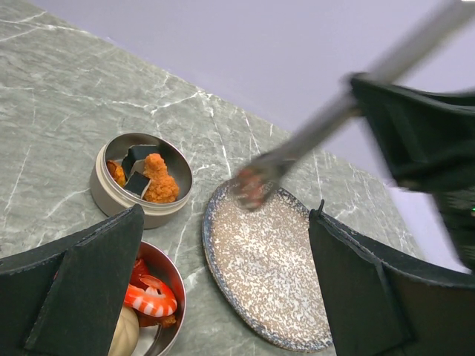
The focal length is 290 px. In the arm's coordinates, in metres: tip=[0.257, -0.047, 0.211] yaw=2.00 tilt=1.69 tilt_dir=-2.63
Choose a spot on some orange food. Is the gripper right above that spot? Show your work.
Orange food: pixel (114, 168)
Spot straight below the gripper: (108, 333)
Gap right in the picture ≈ -0.057 m (measured parallel to the ground, though from here the point appears right of the landing spot)
Gap up in the picture ≈ 0.139 m
Picture right, in the arm's axes = (cos(yaw), sin(yaw)) = (cos(2.00), sin(2.00)) = (-0.416, 0.909)
Picture up, in the arm's axes = (-sin(yaw), cos(yaw)) = (-0.909, -0.416)
Move = gap right × picture right + gap up × picture up = -0.057 × (-0.416, 0.909) + 0.139 × (-0.909, -0.416) = (-0.103, -0.110) m
Goal = tip + move = (0.257, -0.047) + (-0.103, -0.110) = (0.154, -0.157) m
Length of the move = √((-0.103)² + (-0.110)²) = 0.151 m
Lined up (within 0.02 m)? 0.151 ≥ 0.02, so no
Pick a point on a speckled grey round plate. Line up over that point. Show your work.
Speckled grey round plate: pixel (225, 248)
Spot straight below the gripper: (108, 333)
Gap right in the picture ≈ 0.112 m
Gap up in the picture ≈ 0.130 m
Picture right, in the arm's axes = (cos(yaw), sin(yaw)) = (cos(2.00), sin(2.00)) = (-0.416, 0.909)
Picture up, in the arm's axes = (-sin(yaw), cos(yaw)) = (-0.909, -0.416)
Move = gap right × picture right + gap up × picture up = 0.112 × (-0.416, 0.909) + 0.130 × (-0.909, -0.416) = (-0.165, 0.048) m
Goal = tip + move = (0.257, -0.047) + (-0.165, 0.048) = (0.092, 0.001) m
Length of the move = √((-0.165)² + 0.048²) = 0.172 m
Lined up before moving (within 0.02 m)? 0.172 ≥ 0.02, so no
